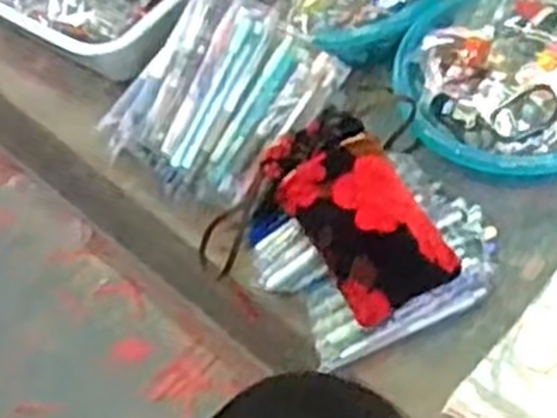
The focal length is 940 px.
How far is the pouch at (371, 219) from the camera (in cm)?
76.9
